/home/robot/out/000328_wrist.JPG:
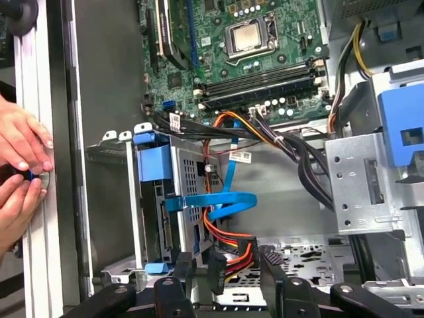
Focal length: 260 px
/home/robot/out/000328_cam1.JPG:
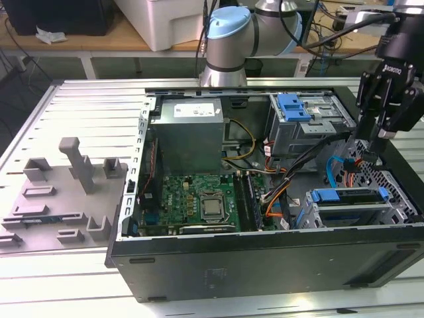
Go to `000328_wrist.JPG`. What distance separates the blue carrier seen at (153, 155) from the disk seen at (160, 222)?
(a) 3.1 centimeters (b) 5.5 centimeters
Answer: (b)
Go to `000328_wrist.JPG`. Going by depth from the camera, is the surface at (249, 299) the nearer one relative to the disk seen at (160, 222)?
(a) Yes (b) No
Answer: (a)
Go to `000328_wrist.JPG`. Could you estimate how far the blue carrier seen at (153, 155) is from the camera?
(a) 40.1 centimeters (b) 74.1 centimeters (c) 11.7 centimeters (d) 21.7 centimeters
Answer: (d)
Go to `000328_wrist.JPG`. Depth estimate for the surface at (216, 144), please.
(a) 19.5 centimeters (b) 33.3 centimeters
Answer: (b)
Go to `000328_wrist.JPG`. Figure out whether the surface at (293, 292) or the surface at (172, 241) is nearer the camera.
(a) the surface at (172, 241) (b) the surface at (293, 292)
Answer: (b)
